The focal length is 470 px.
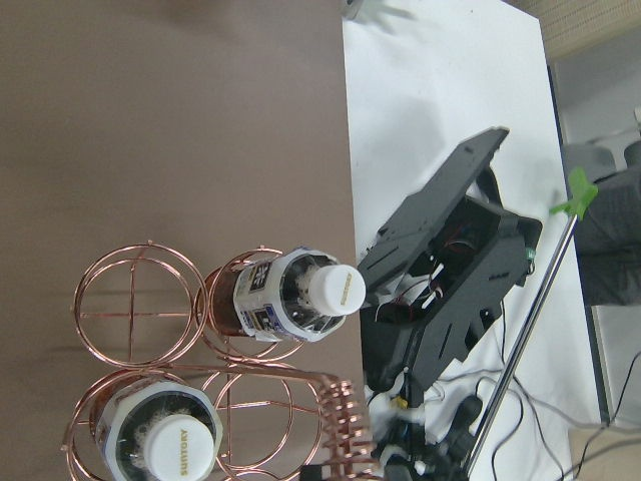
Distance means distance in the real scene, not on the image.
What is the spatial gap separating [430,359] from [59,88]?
0.524m

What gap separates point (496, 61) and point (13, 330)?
1.019 meters

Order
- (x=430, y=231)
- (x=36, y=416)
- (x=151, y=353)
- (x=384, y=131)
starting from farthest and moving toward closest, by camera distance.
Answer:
1. (x=384, y=131)
2. (x=430, y=231)
3. (x=151, y=353)
4. (x=36, y=416)

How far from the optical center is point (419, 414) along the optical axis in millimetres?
685

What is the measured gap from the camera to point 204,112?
52.5 centimetres

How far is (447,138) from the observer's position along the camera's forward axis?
89.0 cm

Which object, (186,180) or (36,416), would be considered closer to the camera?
(36,416)

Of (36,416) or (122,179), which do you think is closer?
(36,416)

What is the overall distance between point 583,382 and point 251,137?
2.842ft

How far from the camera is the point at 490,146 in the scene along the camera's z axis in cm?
71.2

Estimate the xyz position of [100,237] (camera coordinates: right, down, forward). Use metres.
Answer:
(-0.211, -0.005, 0.445)

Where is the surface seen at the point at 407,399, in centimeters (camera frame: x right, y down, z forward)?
(12.7, 23.1, 68.9)

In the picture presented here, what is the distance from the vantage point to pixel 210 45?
54.5 centimetres

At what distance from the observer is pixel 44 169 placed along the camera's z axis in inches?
16.95

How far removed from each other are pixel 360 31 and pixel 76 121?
0.542m

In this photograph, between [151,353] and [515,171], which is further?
[515,171]

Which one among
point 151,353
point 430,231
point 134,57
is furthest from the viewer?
point 430,231

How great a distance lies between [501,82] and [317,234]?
68.7cm

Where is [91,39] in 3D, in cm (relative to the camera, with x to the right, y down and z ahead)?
(-23.4, -20.8, 47.4)

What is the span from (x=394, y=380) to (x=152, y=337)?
0.350 metres

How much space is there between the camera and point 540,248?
0.985m

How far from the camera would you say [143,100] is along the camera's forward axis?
491 mm

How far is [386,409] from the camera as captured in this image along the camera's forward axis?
695 millimetres
